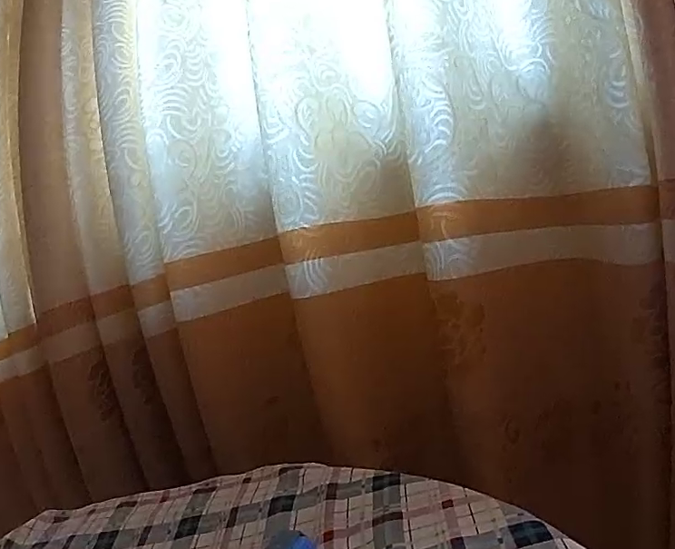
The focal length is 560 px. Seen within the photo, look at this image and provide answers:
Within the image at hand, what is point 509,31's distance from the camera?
0.508 meters

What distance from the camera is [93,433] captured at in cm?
69.1

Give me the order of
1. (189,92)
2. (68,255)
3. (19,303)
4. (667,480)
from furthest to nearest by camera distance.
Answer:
(19,303), (68,255), (189,92), (667,480)

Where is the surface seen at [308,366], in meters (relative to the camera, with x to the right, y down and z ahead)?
(-0.029, 0.089, 0.551)

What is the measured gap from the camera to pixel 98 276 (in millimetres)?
684

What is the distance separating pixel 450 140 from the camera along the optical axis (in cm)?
46.4

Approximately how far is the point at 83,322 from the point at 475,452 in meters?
0.520

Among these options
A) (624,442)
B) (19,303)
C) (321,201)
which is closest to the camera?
(624,442)

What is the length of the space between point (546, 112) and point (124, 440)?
0.647 metres

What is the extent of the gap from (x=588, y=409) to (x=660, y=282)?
15.5 centimetres

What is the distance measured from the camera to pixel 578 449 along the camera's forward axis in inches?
19.20

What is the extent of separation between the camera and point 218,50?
1.939 feet

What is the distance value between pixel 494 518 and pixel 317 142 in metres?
0.382

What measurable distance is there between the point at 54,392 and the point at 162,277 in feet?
0.972

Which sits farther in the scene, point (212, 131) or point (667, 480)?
point (212, 131)

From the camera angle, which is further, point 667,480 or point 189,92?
point 189,92

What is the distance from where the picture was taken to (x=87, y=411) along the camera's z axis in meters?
0.688

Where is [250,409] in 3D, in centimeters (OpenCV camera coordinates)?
(-10.1, 14.7, 61.6)

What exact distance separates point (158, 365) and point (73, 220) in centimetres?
22.8

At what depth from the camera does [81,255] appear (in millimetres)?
682

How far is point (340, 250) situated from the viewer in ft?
1.760

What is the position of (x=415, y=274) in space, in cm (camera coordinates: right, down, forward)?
(7.7, 0.0, 54.5)

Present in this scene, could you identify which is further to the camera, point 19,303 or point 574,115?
point 19,303
